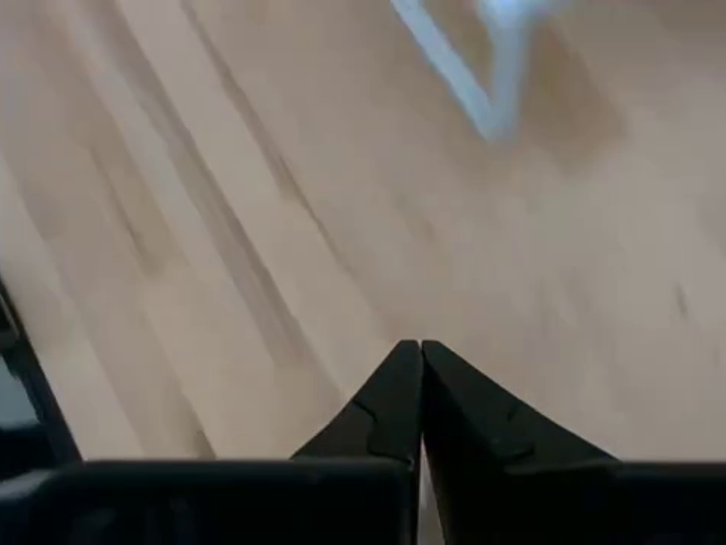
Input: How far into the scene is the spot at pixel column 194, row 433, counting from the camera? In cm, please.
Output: about 33.0 centimetres
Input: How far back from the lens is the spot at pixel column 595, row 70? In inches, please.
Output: about 11.5 inches
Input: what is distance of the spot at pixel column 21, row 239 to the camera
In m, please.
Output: about 0.374 metres
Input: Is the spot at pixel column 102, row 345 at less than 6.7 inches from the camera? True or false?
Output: false
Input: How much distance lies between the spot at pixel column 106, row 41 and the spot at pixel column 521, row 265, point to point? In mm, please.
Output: about 345 millimetres
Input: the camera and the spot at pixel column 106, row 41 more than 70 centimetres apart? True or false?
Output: false
